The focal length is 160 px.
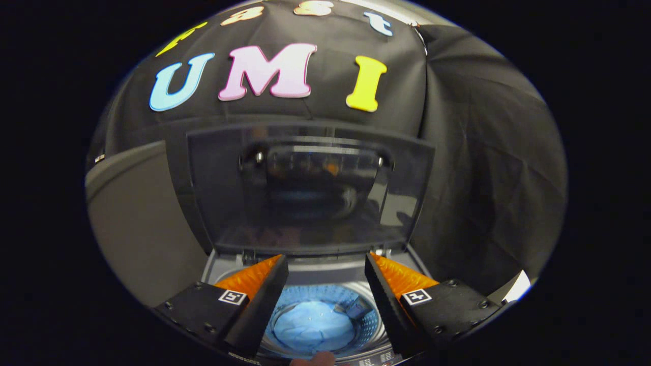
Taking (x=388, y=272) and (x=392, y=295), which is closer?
(x=392, y=295)

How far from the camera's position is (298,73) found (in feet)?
1.501

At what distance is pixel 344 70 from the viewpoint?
48.6 cm

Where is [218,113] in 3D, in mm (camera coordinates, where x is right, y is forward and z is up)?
(-421, 449, 313)

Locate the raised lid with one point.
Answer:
[310,188]

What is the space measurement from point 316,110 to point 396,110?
0.365 metres

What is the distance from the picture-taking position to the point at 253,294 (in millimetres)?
68

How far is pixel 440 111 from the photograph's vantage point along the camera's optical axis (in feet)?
1.724

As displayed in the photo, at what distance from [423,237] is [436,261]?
0.168 m

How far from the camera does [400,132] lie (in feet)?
2.223

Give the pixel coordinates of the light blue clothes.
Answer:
[313,328]

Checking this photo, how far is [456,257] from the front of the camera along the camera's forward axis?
51.0cm

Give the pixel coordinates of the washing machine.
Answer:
(310,265)

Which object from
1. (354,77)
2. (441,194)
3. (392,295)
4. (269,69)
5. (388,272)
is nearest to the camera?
(392,295)

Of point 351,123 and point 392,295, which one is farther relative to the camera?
point 351,123

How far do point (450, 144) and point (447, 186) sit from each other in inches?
8.14

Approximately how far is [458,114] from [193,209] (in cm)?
118.1

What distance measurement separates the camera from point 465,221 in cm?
50.3

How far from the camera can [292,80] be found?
468 millimetres

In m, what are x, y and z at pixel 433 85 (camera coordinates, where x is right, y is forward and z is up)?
(0.486, 0.503, 0.543)
